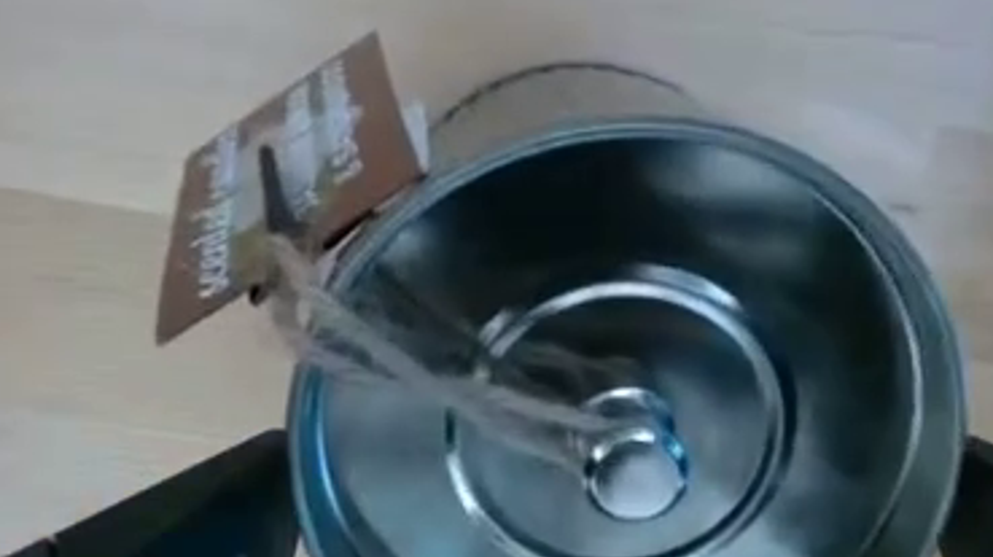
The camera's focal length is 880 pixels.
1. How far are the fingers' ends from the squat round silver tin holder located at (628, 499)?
Close to 15 mm.
